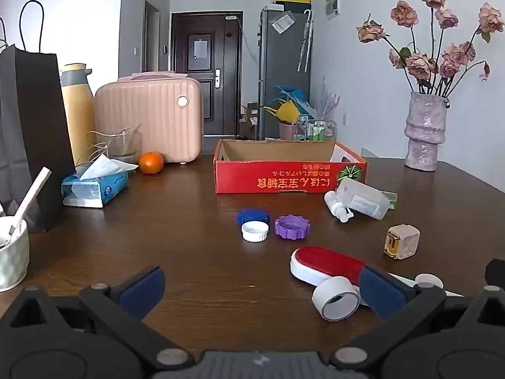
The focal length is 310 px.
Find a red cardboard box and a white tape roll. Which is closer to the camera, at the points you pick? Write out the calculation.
Red cardboard box: at (245, 165), depth ≈ 61.6 cm
White tape roll: at (336, 298), depth ≈ 29.3 cm
Comparison: 29.3 < 61.6
Answer: white tape roll
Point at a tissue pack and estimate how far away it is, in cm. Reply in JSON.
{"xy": [95, 191], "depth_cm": 53.2}
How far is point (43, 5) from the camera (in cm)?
218.6
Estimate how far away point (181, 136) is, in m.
0.793
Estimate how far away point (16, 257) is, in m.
0.287
